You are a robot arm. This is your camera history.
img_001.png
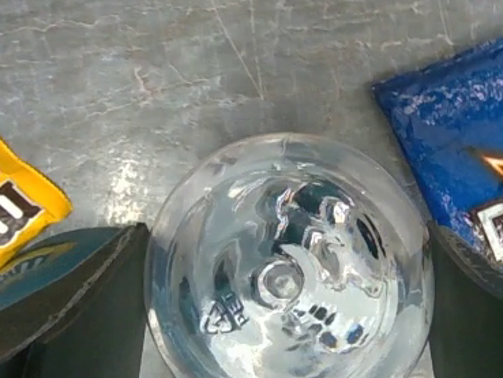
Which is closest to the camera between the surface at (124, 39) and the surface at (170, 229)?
the surface at (170, 229)
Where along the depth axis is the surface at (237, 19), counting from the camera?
14.1 inches
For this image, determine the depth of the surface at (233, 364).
5.3 inches
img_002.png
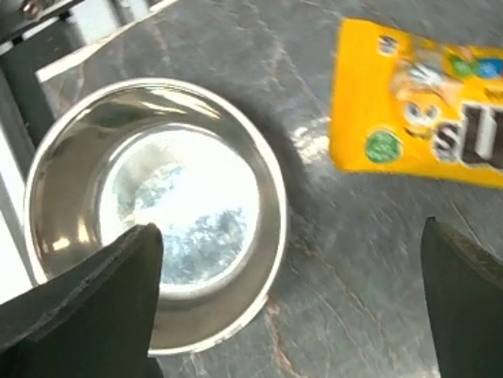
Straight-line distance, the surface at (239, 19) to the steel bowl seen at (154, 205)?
3.8 inches
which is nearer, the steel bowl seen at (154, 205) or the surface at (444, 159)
the surface at (444, 159)
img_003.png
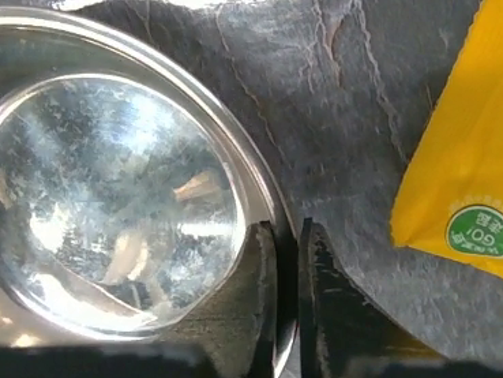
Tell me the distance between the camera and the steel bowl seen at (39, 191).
6.8 inches
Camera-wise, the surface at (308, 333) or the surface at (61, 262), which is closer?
the surface at (308, 333)
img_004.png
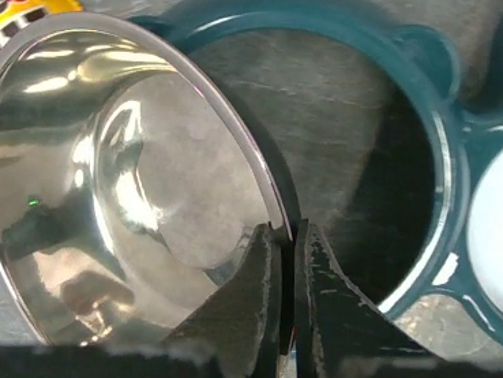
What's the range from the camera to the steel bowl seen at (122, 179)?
7.3 inches
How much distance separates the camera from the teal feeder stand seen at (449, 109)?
7.8 inches
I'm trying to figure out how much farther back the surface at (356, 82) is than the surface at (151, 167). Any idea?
3.5 inches
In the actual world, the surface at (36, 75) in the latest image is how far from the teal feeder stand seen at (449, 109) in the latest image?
5.2 inches
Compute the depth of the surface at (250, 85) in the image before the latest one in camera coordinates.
6.0 inches
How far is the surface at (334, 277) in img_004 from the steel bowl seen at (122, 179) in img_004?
3.9 inches
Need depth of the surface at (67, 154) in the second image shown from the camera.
10.8 inches
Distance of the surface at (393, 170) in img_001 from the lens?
14.5 inches
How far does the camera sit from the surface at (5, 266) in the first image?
13.5 inches
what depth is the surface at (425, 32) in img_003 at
5.6 inches
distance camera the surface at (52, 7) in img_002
12.3 inches
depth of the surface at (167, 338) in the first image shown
5.5 inches
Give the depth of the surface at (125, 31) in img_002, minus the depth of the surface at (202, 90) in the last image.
5.9 inches
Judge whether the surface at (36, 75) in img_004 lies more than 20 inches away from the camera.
no
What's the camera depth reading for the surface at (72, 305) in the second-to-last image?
7.2 inches
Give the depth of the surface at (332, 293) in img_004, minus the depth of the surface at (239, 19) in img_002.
-6.9 inches
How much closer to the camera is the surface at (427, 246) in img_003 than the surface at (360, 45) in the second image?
4.0 inches
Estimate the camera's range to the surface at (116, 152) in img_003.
6.5 inches
